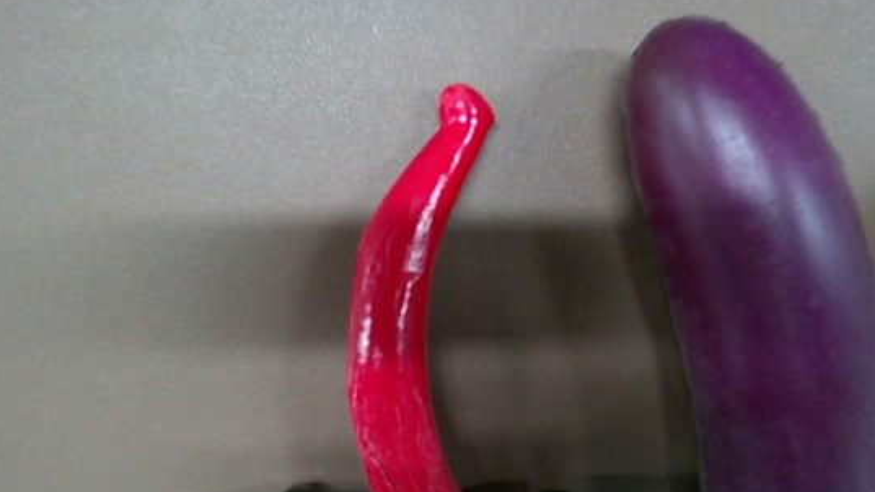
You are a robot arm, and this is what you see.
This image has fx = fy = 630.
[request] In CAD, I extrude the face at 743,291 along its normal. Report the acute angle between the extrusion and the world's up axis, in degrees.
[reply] Approx. 32°
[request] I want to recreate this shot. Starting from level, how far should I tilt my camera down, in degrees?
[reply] Approx. 82°
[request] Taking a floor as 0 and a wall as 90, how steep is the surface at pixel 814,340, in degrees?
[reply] Approx. 6°
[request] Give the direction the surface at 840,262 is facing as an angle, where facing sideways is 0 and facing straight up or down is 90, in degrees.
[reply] Approx. 73°
